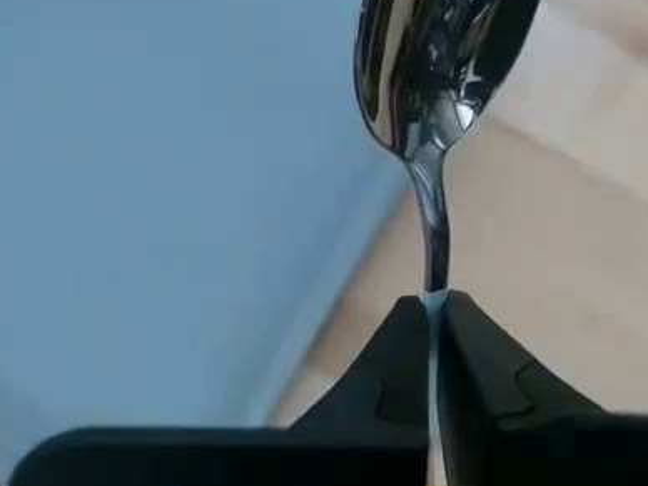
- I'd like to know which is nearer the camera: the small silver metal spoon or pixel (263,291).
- the small silver metal spoon
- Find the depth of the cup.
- The camera can't see the cup from here.
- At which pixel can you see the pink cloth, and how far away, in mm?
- I don't see any pink cloth in this image.
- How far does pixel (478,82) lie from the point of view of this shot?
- about 93 millimetres
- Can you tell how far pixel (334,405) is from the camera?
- about 64 millimetres
